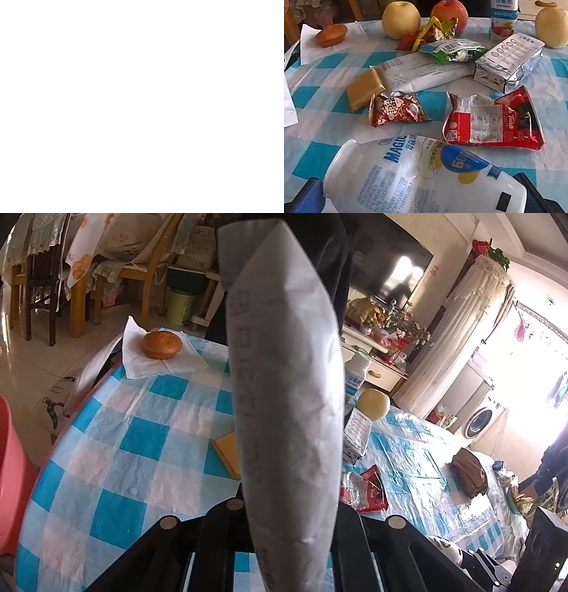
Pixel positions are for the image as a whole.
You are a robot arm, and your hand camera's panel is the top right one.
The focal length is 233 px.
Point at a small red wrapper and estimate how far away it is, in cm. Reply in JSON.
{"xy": [399, 108], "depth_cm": 27.6}
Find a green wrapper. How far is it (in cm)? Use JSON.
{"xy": [452, 51], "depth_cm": 32.3}
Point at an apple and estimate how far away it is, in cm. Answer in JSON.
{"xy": [450, 11], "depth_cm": 40.3}
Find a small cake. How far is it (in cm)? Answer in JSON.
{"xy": [332, 34], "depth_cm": 47.5}
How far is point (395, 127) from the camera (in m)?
0.283
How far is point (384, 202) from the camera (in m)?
0.091
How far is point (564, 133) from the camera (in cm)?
23.5
